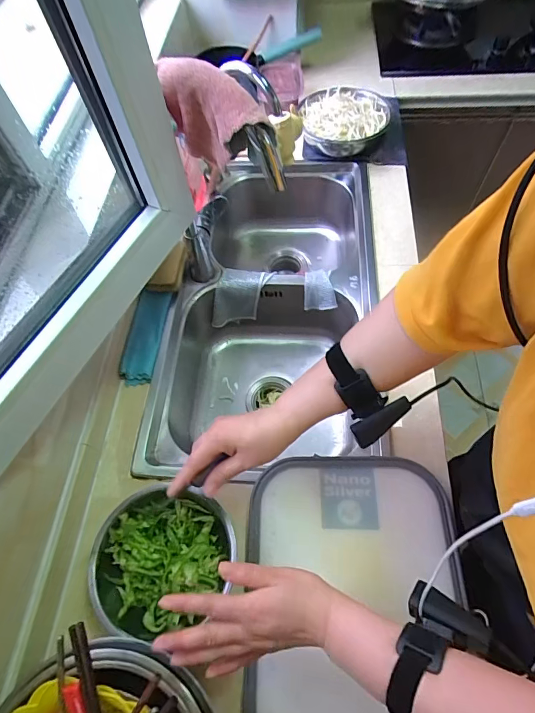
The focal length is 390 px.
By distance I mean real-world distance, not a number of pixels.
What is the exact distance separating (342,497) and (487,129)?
3.537ft

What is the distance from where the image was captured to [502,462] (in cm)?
38.4

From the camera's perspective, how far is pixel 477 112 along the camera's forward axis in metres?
1.02

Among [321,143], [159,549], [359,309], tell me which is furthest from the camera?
[321,143]

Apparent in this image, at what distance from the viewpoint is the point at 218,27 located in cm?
95.9

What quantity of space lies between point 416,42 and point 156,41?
0.70 m

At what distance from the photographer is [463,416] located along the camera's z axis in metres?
1.35

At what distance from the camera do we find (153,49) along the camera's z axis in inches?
42.44

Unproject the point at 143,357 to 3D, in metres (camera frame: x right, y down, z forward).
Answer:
(-0.217, 0.002, 0.685)

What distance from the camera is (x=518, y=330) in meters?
0.33

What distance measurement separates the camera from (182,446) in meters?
0.66

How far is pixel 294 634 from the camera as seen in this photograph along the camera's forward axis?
0.37 meters

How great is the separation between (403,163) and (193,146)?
0.57m

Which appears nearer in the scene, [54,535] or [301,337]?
[54,535]

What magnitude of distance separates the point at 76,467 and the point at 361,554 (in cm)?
41.9

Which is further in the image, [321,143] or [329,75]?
[329,75]

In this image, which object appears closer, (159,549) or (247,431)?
(247,431)

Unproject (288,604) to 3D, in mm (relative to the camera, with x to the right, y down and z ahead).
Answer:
(20, 235, 371)

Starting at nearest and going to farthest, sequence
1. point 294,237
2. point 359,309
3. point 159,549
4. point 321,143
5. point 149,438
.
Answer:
point 159,549
point 149,438
point 359,309
point 321,143
point 294,237

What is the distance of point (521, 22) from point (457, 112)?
0.35 meters

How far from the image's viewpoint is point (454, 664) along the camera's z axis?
311mm

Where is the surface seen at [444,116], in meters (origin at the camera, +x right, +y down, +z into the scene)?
(0.466, -0.634, 1.037)

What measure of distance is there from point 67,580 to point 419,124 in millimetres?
1260
